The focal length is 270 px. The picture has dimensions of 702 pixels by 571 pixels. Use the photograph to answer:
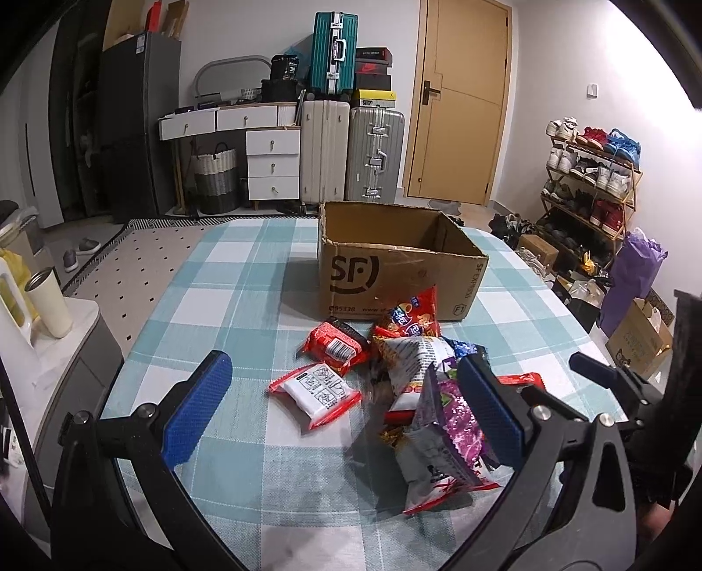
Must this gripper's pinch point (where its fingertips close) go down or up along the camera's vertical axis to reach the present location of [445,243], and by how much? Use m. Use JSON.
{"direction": "up", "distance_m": 0.099}

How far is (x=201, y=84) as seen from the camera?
5.642ft

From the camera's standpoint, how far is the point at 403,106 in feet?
7.954

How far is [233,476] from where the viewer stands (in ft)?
0.662

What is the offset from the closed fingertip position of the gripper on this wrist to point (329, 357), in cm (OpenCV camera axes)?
(-1.9, 6.6, 19.9)

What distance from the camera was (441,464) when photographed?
147 millimetres

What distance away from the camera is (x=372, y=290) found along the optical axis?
1.308 ft

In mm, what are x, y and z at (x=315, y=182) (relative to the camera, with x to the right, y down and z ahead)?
(-231, -757, 2078)

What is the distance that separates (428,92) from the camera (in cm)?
233.1

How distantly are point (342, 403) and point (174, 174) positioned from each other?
8.232ft

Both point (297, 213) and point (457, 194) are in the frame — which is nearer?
point (297, 213)

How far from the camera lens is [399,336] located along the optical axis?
0.314 m

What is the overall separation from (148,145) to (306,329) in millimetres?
2217

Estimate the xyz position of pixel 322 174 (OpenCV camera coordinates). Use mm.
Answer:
(-173, -817, 2038)

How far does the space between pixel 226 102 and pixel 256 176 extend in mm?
816

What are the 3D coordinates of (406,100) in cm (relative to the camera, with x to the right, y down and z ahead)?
(66.2, -187.9, 238.8)

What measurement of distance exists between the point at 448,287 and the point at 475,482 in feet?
1.005

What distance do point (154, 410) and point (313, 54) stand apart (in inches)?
95.19

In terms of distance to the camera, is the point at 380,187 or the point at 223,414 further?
the point at 380,187

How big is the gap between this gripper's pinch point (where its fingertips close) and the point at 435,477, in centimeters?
14.7

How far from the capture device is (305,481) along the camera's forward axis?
8.30 inches

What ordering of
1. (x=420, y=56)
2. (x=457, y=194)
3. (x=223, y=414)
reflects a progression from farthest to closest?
(x=457, y=194) > (x=420, y=56) > (x=223, y=414)

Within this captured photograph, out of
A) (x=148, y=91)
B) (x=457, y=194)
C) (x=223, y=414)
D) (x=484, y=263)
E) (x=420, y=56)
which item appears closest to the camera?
(x=223, y=414)

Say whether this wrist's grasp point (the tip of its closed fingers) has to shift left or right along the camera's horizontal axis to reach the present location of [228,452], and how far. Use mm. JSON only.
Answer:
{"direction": "left", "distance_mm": 123}

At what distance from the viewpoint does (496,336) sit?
15.95 inches

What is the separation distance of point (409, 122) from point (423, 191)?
0.847m

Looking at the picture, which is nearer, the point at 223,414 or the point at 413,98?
the point at 223,414
